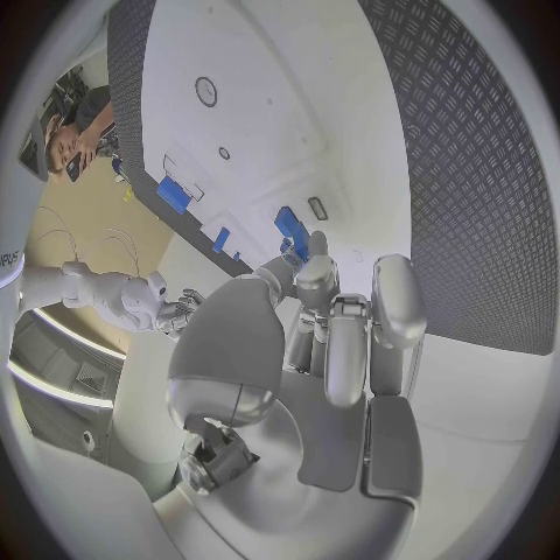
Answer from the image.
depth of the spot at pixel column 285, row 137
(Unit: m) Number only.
0.097
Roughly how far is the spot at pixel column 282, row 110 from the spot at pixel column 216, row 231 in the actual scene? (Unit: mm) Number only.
256
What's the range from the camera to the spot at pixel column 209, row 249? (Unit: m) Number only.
0.522
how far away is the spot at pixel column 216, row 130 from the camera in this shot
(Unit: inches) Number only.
4.3
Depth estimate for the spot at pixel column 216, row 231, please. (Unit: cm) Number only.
29.9
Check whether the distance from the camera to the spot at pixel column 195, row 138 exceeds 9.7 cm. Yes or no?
yes
